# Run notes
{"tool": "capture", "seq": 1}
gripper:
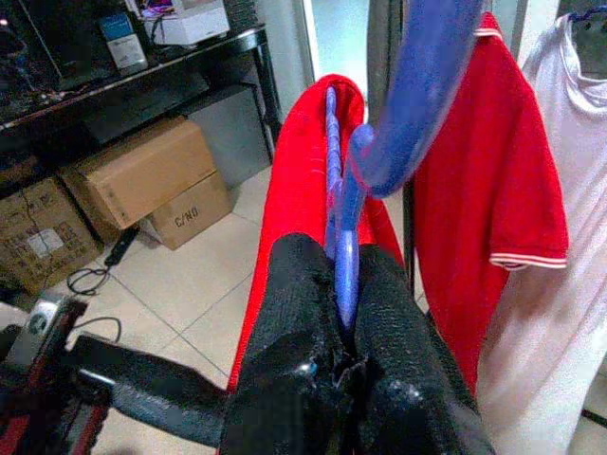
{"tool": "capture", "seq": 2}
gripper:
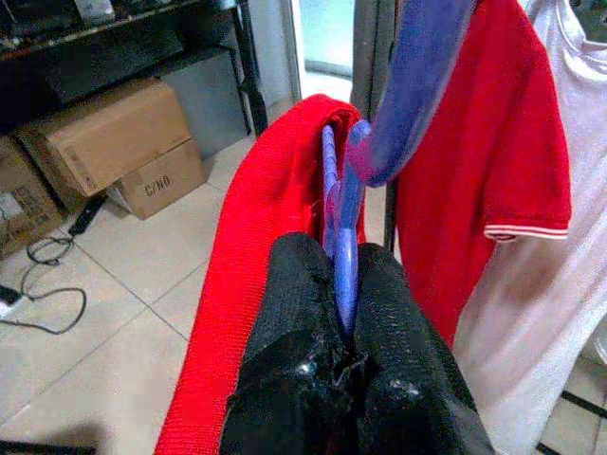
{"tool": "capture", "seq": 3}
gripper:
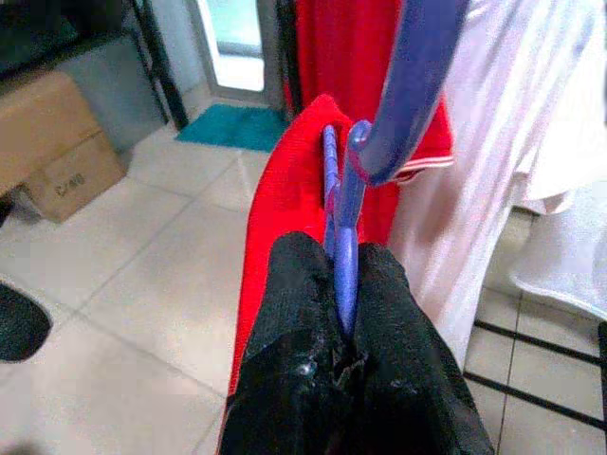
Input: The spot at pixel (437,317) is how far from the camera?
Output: around 65.5 cm
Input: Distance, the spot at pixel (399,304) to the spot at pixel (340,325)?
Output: around 1.1 cm
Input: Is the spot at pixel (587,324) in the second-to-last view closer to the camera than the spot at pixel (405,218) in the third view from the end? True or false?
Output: true
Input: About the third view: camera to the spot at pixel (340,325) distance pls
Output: around 6.7 cm
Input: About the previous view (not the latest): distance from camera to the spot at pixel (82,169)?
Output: around 127.9 cm
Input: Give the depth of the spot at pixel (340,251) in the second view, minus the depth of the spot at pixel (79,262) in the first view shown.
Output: -152.4 cm
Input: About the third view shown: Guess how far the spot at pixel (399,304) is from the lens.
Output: around 6.7 cm
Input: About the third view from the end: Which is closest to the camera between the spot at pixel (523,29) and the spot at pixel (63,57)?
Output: the spot at pixel (523,29)
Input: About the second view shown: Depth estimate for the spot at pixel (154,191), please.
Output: around 145.6 cm
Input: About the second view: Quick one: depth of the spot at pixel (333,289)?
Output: around 7.1 cm
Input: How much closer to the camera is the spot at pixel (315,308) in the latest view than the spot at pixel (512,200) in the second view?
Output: 33.2 cm
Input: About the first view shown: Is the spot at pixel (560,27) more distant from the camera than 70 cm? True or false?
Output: false
